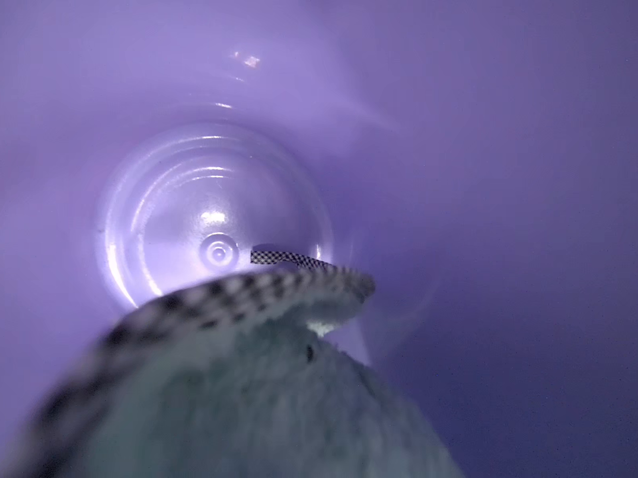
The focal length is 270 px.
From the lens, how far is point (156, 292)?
0.372 feet

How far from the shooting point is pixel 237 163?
11.7 centimetres

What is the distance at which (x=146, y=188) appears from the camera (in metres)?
0.106

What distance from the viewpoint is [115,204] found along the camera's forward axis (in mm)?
100

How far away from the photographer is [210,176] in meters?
0.114

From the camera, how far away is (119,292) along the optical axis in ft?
0.346

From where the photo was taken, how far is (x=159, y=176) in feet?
0.350

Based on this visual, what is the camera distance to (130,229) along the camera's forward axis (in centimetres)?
10.6

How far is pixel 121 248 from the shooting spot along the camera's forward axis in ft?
0.343
